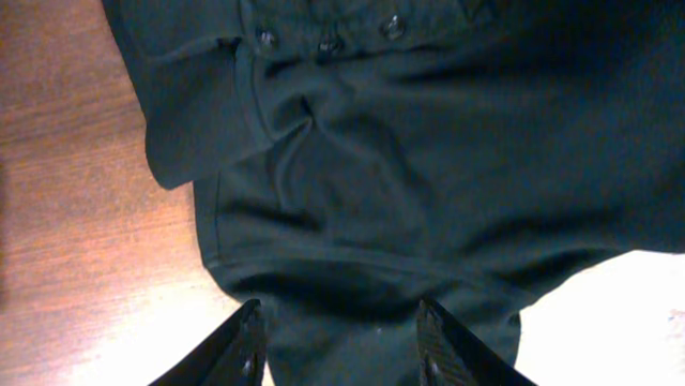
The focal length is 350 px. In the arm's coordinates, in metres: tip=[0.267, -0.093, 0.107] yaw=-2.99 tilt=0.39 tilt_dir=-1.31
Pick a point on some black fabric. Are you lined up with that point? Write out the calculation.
Black fabric: pixel (443, 165)
Going straight down, the gripper lands at: (349, 237)
Offset right in the image: about 0.055 m
Offset up in the image: about 0.043 m
Image right, in the arm's axes = (cos(yaw), sin(yaw)) = (cos(-2.99), sin(-2.99)) = (-0.989, -0.151)
Image up, in the arm's axes = (-sin(yaw), cos(yaw)) = (0.151, -0.989)
Move = offset right * image right + offset up * image up = 0.055 * (-0.989, -0.151) + 0.043 * (0.151, -0.989) = (-0.048, -0.051) m
Goal = tip + move = (0.267, -0.093) + (-0.048, -0.051) = (0.219, -0.144) m
Distance to move = sqrt((-0.048)^2 + (-0.051)^2) = 0.070 m
Lined up (within 0.02 m)? 0.070 >= 0.02, so no
